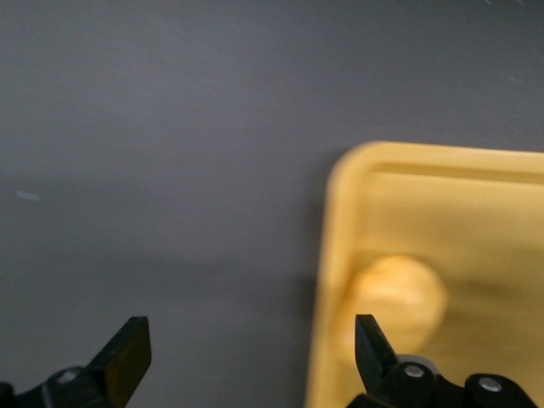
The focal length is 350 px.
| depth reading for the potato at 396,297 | 0.253 meters. |
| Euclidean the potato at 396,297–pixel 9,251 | 0.335 meters. |
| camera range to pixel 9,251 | 0.319 meters. |
